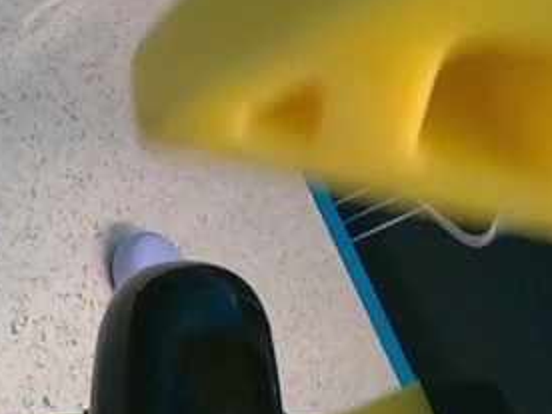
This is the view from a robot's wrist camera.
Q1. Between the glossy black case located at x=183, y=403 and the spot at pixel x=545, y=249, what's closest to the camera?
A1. glossy black case located at x=183, y=403

